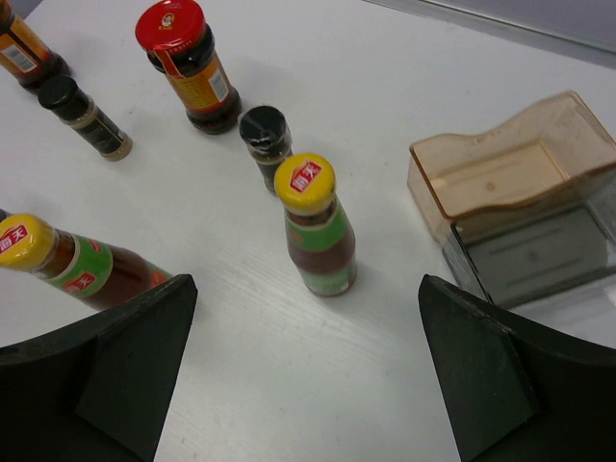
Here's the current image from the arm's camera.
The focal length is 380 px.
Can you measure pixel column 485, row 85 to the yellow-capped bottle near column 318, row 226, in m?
Around 0.332 m
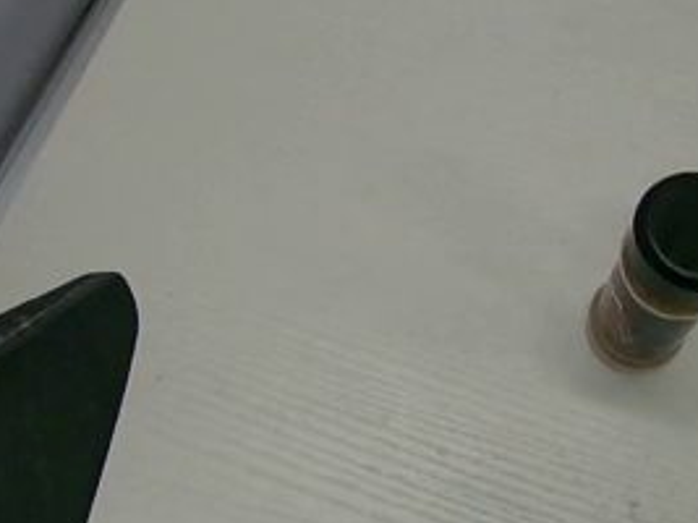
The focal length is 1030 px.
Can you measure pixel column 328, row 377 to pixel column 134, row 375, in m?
Around 0.075 m
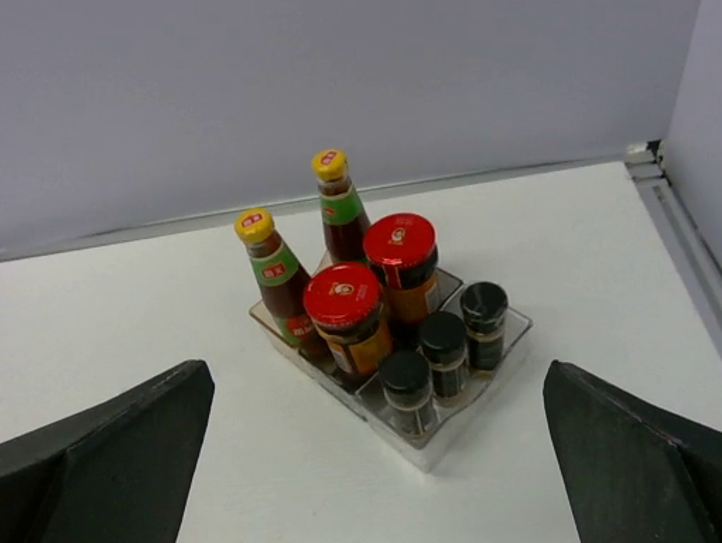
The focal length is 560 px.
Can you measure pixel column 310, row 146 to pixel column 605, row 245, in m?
Around 0.383 m
